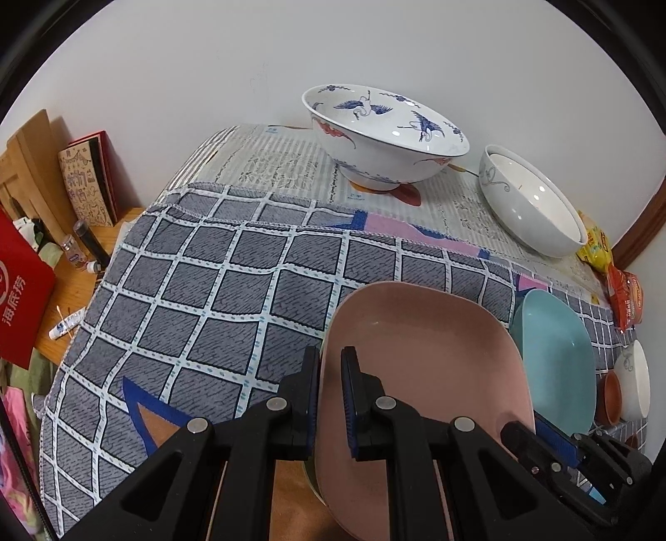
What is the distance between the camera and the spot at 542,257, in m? 0.257 m.
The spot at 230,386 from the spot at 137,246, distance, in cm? 14.9 cm.
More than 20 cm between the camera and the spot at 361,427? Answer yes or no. No.
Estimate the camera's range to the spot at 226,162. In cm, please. 24.8 cm.
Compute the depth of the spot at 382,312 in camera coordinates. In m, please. 0.156 m.
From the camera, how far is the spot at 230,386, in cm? 12.5 cm.
